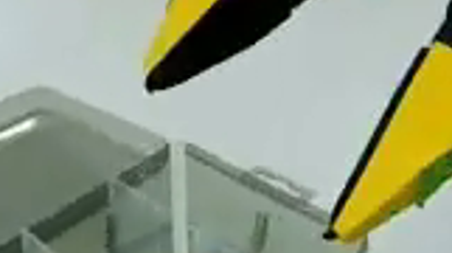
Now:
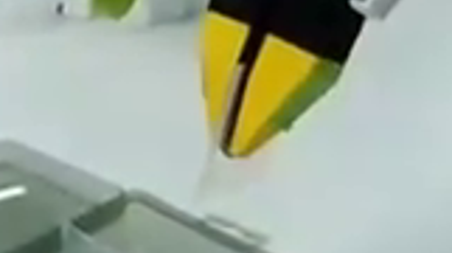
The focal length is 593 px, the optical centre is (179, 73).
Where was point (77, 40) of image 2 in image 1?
out of view
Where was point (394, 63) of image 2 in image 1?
[421, 7]
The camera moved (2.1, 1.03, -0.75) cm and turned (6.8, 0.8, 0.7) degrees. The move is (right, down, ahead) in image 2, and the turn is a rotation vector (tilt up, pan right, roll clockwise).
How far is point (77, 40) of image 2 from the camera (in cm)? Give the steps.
Match in image 1: out of view, so can't triangulate
Depth by eye ≈ 69.2 cm
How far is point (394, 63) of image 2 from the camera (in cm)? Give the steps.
Match in image 1: (421, 7)
Lens distortion: too large to triangulate
Depth by eye ≈ 68.8 cm
